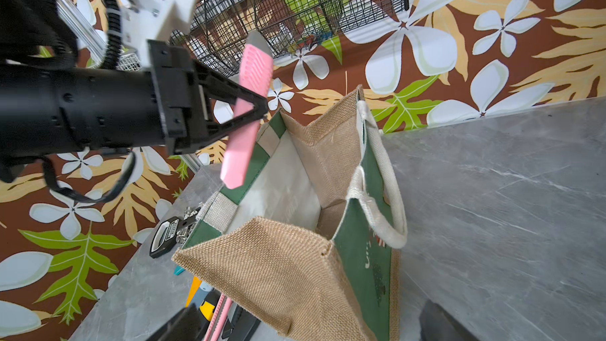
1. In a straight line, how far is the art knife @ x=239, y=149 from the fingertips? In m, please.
0.176
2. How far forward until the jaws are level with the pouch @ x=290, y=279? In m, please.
0.102
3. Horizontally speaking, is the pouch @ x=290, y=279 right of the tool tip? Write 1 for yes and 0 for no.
0
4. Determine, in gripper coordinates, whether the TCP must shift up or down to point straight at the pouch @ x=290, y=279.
down
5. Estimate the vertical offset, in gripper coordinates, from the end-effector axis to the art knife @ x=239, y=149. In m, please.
0.021 up
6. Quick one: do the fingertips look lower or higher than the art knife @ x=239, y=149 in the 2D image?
lower
